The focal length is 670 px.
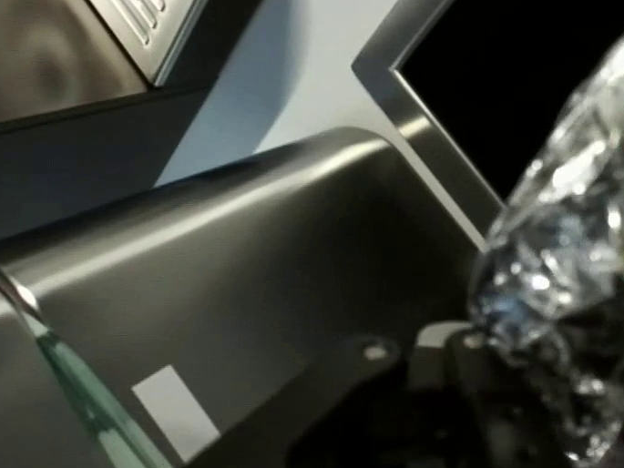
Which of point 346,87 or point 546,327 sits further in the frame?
point 346,87

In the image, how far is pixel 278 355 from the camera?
20.9cm

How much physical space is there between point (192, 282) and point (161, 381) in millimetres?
33

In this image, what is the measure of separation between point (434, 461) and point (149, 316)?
0.329 ft

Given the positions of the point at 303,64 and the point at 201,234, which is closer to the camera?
the point at 201,234

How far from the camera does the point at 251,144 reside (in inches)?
13.93

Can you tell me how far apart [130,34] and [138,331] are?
17.7 centimetres

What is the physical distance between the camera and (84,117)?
306mm

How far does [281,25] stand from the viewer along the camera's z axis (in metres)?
0.31

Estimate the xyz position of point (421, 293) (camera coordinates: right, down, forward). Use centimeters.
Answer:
(4.3, 2.3, 25.8)

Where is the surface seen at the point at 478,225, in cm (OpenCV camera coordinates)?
(7.0, -0.4, 27.5)

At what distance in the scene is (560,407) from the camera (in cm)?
10.9

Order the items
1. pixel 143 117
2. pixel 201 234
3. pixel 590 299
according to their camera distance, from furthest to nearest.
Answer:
pixel 143 117, pixel 201 234, pixel 590 299

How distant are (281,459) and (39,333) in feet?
0.34

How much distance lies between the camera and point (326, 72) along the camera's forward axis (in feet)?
1.00

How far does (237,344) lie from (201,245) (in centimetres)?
3.4

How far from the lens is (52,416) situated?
169 mm

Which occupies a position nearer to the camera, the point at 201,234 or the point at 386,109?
the point at 201,234

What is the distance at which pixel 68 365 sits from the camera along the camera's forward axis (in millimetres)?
175

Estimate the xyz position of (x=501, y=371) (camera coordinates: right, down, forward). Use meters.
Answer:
(0.032, 0.024, 0.111)

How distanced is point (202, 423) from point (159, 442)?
13 mm

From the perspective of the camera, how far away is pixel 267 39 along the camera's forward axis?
322 mm

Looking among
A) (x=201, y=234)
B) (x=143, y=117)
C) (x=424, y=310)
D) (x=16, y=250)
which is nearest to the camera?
(x=16, y=250)
